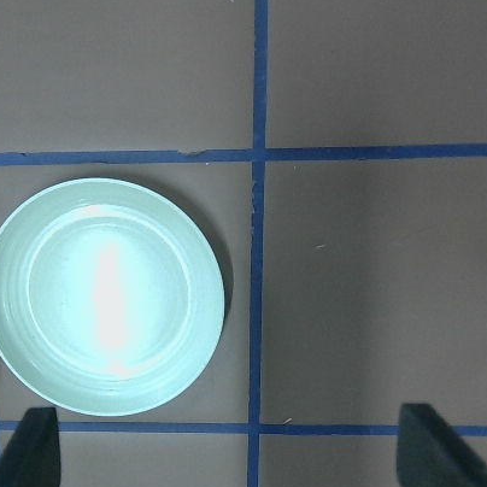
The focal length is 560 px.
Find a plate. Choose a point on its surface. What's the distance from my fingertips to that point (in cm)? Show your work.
Where the fingertips would meet: pixel (227, 417), depth ≈ 15.9 cm
Plate: pixel (103, 299), depth ≈ 47.0 cm
Ahead = object depth − fingertip depth = 47.0 − 15.9 = 31.1 cm
Right of the fingertips ≈ -8.1 cm
Down from the fingertips ≈ -2.3 cm
Total distance = √(ahead² + right² + down²) = √(31.1² + (-8.1)² + (-2.3)²) = 32.2 cm
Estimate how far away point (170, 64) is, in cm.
42.9
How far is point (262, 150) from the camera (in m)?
0.44
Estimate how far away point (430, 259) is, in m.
0.45
